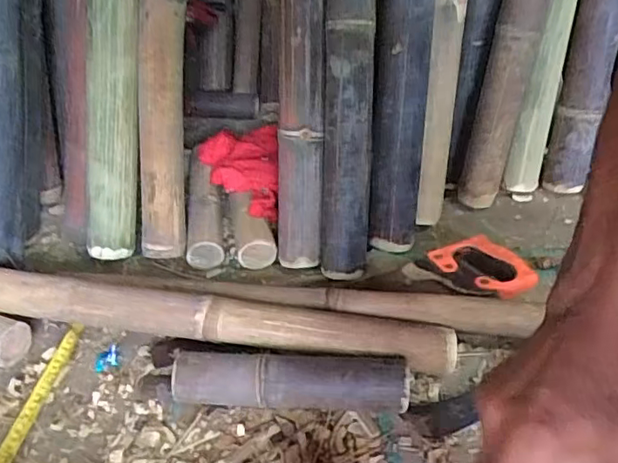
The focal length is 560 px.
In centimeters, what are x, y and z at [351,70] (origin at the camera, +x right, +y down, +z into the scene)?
(5.4, -20.2, 70.8)

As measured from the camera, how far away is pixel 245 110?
3.895 ft

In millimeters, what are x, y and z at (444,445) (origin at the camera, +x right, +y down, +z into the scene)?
(145, 228, 602)

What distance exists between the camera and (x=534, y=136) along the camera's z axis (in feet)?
2.935

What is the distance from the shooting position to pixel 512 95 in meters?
0.849

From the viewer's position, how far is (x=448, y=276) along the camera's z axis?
76.4 cm

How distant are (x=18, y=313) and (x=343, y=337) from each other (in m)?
0.414

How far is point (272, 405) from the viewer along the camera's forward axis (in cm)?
62.4

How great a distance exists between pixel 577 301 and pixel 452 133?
567 mm

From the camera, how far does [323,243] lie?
2.525 feet

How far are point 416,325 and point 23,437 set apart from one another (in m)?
0.465

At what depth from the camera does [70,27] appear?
2.610 ft

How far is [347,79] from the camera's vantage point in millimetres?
711

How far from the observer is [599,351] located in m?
0.312

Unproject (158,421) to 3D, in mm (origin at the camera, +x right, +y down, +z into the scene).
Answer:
(-171, 217, 639)

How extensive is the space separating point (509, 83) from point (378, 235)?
0.976 ft

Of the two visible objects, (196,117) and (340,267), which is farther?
(196,117)

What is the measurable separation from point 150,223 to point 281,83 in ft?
0.894

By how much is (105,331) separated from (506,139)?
64.8cm

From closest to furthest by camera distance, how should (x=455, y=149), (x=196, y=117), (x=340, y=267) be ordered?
(x=340, y=267), (x=455, y=149), (x=196, y=117)

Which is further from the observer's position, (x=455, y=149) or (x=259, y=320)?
(x=455, y=149)

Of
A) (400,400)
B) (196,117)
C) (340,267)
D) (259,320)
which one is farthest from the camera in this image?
(196,117)

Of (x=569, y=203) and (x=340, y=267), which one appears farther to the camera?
(x=569, y=203)
